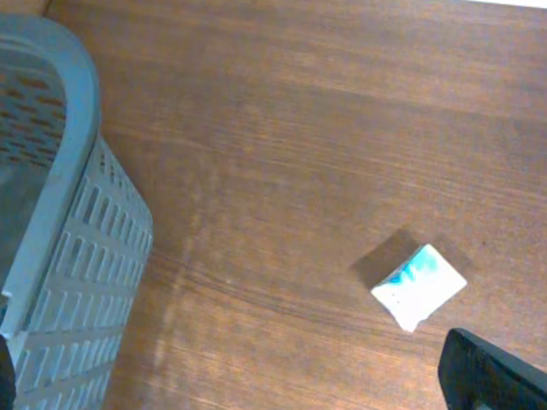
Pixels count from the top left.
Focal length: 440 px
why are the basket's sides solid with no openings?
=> they aren't solid, they have rows of slots
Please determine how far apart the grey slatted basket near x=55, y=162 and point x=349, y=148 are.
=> 360 mm.
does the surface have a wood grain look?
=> yes, it does
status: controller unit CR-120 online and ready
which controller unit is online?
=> CR-120
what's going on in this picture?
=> a grey plastic basket with slotted sides and a small white and blue object sit on a brown wooden surface, with something dark poking in at the lower right.
